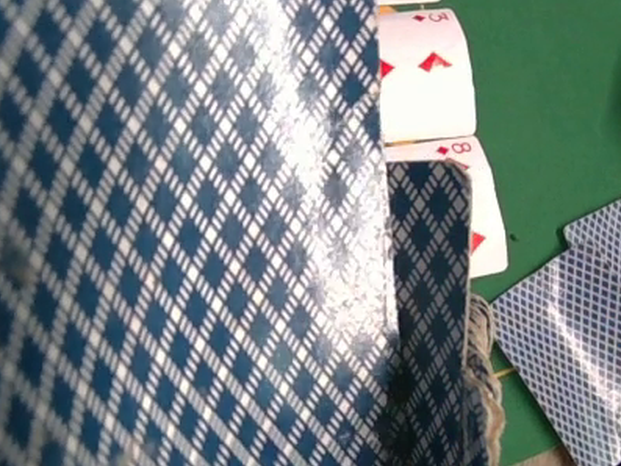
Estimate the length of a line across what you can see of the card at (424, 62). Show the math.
True size ≈ 5.7 cm
Opposite edges: (421, 11), (429, 138)
Size in the image = √((429 - 421)² + (138 - 11)²) = 127 px
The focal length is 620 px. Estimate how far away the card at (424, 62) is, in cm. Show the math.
Depth = focal length × true size / size in the image = 620 × 5.7 / 127 = 27.8 cm
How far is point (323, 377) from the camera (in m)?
0.06
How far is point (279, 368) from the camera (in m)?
0.06
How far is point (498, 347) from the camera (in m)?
0.25
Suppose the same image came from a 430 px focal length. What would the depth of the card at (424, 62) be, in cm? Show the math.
Depth = focal length × true size / size in the image = 430 × 5.7 / 127 = 19.3 cm
